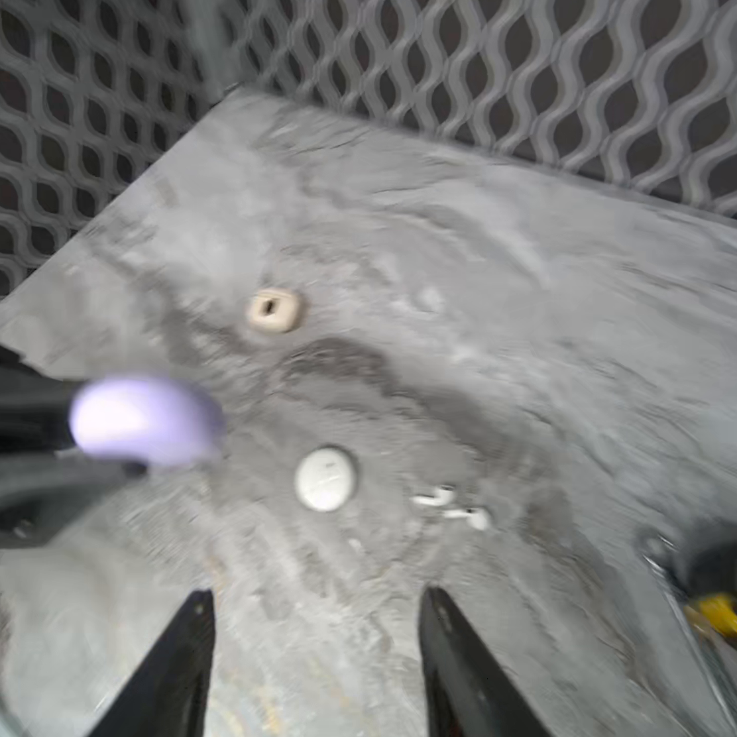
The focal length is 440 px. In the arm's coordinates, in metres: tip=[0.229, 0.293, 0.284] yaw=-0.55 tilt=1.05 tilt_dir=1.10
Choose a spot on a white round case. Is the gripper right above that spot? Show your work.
White round case: pixel (326, 478)
Spot straight below the gripper: (367, 655)
Gap right in the picture ≈ -0.025 m
Gap up in the picture ≈ 0.118 m
Picture right, in the arm's axes = (cos(yaw), sin(yaw)) = (cos(-0.55), sin(-0.55)) = (0.853, -0.523)
Picture up, in the arm's axes = (-sin(yaw), cos(yaw)) = (0.523, 0.853)
Move = gap right * picture right + gap up * picture up = -0.025 * (0.853, -0.523) + 0.118 * (0.523, 0.853) = (0.040, 0.114) m
New position = tip + move = (0.229, 0.293) + (0.040, 0.114) = (0.269, 0.407) m
Distance to move = sqrt(0.040^2 + 0.114^2) = 0.121 m
Lined up (within 0.02 m)? 0.121 >= 0.02, so no
